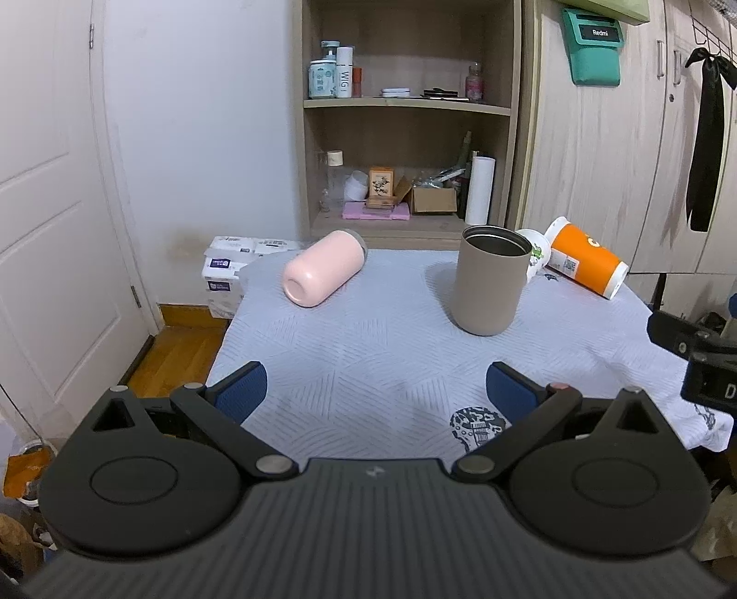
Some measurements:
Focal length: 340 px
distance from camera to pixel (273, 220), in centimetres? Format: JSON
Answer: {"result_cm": 118.7}
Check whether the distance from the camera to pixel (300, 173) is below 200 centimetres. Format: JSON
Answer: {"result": true}
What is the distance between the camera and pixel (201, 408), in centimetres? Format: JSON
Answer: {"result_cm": 7.8}
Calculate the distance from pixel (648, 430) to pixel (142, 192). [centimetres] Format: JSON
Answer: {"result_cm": 148.9}
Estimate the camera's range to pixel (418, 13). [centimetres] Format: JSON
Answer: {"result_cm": 74.7}
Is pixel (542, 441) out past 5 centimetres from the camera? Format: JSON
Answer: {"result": true}
